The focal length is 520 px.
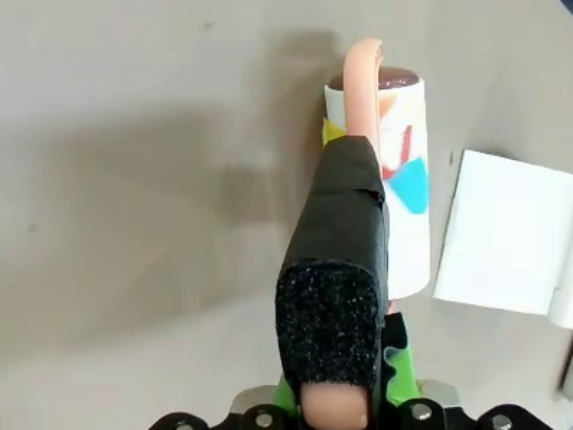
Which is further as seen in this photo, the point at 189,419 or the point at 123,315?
the point at 123,315

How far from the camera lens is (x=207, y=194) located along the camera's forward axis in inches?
8.15

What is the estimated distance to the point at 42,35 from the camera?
0.494ft

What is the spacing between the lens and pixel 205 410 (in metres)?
0.230

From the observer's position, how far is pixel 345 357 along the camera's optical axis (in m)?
0.096

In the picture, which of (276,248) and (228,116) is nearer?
(228,116)

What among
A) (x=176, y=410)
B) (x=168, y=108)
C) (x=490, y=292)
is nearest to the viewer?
(x=168, y=108)

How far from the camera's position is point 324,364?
3.83 inches

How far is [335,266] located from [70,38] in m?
0.123

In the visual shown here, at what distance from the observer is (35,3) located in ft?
0.480

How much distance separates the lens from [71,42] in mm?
158

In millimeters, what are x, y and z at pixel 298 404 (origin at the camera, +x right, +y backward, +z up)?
(2, -103, -39)

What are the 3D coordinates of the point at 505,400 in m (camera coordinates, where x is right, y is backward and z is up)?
(0.230, -0.501, -0.200)

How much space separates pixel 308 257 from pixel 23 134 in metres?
0.113

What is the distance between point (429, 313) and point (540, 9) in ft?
0.879

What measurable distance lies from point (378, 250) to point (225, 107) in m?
0.119

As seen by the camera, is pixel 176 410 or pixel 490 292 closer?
pixel 176 410

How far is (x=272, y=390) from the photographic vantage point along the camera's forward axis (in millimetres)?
118

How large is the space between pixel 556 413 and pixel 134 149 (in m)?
0.756

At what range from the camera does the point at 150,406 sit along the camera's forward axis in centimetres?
21.0

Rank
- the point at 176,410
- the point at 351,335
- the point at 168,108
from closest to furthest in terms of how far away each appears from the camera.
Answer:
the point at 351,335 < the point at 168,108 < the point at 176,410

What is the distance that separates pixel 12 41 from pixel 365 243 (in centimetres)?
12.7

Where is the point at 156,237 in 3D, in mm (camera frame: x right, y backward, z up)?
(-50, -196, -9)
